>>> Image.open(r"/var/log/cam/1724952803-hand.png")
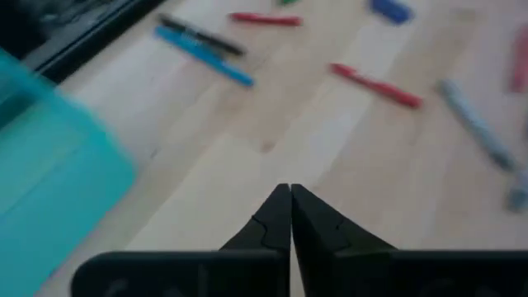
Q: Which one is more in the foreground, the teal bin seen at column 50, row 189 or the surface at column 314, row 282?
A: The surface at column 314, row 282.
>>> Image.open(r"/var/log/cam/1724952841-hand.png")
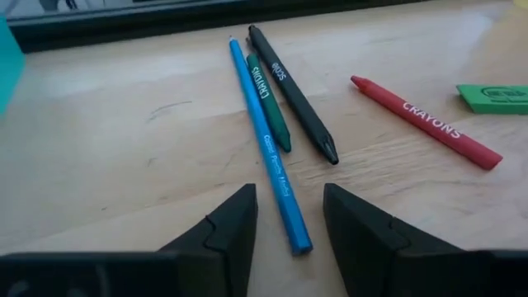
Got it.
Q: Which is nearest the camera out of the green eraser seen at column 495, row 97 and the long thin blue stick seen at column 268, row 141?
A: The long thin blue stick.
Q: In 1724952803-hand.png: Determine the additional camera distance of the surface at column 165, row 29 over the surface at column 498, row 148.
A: Roughly 12.0 centimetres.
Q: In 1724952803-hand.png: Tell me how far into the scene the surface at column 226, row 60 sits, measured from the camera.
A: Roughly 28.2 centimetres.
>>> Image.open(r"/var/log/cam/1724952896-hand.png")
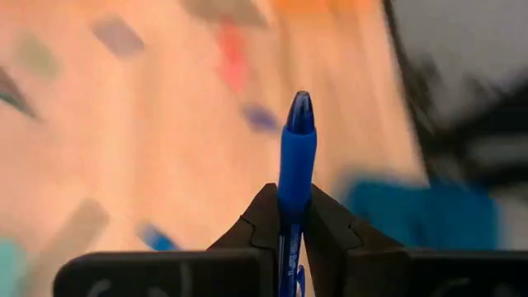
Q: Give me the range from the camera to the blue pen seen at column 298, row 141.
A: Roughly 7.8 centimetres.
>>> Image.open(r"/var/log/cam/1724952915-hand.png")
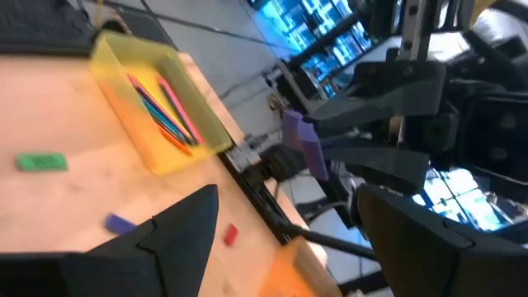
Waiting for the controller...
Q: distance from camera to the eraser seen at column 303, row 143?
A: Roughly 14.3 centimetres.
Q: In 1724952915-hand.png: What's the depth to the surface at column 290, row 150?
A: Roughly 61.2 centimetres.
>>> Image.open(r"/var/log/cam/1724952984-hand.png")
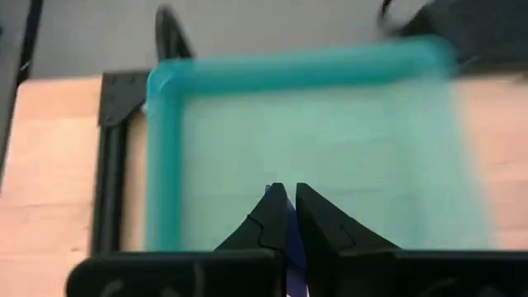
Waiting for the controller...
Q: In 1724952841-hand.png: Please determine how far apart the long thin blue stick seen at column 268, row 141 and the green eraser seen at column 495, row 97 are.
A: Roughly 12.1 centimetres.
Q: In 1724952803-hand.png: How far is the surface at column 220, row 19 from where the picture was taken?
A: Roughly 32.1 centimetres.
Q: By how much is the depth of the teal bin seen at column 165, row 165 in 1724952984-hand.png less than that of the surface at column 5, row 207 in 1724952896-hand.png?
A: 11.7 centimetres.
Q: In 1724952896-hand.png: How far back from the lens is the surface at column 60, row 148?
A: Roughly 38.4 centimetres.
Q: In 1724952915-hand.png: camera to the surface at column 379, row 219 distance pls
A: Roughly 9.0 centimetres.
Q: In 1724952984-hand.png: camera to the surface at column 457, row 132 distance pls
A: Roughly 27.6 centimetres.
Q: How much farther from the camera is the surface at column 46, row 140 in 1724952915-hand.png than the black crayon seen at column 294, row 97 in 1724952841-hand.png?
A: 21.0 centimetres.
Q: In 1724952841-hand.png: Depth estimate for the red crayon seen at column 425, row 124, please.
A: Roughly 12.3 centimetres.
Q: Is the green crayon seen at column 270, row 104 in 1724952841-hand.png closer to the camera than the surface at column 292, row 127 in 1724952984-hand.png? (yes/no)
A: Yes.
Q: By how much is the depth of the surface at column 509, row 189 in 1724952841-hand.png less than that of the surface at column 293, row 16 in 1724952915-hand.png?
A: 484.2 centimetres.
